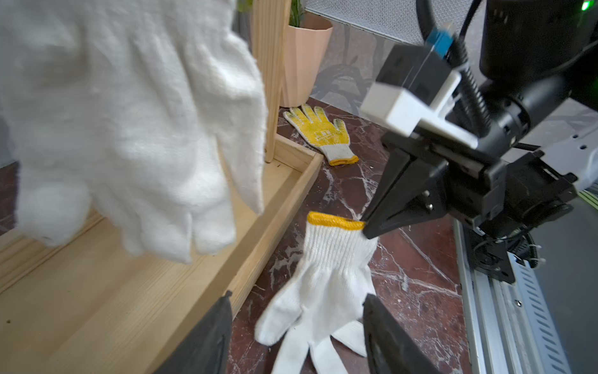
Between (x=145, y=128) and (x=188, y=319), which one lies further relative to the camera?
(x=188, y=319)

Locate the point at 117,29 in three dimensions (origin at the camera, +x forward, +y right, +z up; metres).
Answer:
(0.084, -0.073, 0.059)

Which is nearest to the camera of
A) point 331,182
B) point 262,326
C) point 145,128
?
point 145,128

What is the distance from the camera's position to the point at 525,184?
0.331m

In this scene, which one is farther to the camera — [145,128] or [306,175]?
[306,175]

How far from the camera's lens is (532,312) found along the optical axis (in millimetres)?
335

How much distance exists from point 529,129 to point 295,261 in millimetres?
282

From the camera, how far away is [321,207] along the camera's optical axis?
38.8 cm

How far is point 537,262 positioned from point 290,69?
61.6cm

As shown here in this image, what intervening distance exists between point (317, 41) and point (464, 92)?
0.408 metres

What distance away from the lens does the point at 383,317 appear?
0.079 metres

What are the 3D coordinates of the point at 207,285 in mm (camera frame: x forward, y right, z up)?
(265, -114, -115)

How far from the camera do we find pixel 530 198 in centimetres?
32.4

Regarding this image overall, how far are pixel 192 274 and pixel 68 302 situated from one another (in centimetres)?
12.1

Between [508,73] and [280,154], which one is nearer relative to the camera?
[508,73]

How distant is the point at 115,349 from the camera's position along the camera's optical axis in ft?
0.696

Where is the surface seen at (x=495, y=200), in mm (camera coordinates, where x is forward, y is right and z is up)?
(170, 155, -10)

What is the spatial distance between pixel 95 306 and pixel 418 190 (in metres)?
0.345

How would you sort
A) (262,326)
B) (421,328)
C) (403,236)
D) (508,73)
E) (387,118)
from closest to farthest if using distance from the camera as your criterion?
(387,118)
(508,73)
(262,326)
(421,328)
(403,236)

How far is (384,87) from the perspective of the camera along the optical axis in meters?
0.139

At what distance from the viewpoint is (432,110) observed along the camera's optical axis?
5.56 inches

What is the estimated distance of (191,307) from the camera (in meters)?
0.247

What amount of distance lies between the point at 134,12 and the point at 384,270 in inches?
14.51
